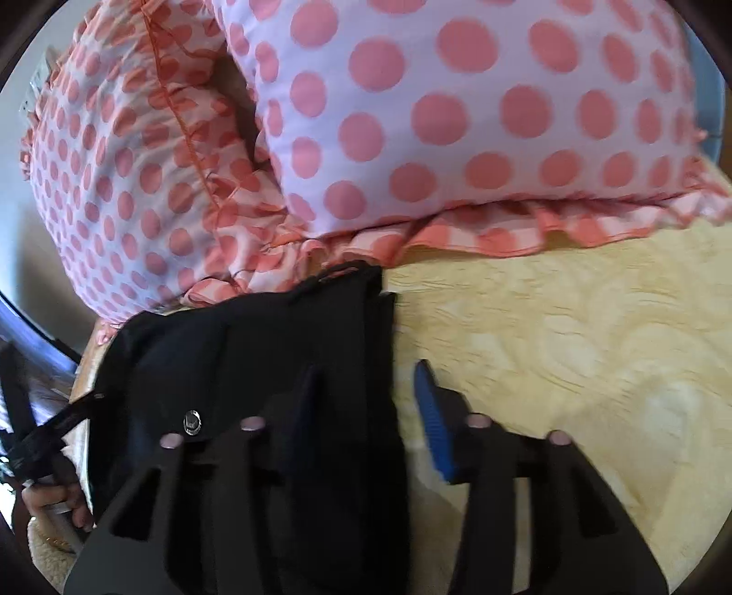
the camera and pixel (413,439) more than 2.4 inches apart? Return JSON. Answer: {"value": true}
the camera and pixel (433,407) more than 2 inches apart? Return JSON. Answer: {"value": true}
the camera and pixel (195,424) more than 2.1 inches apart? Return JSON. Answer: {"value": true}
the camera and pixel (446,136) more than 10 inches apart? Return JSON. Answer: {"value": false}
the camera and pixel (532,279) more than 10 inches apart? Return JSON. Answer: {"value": false}
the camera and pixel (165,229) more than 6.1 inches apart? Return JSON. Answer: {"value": true}
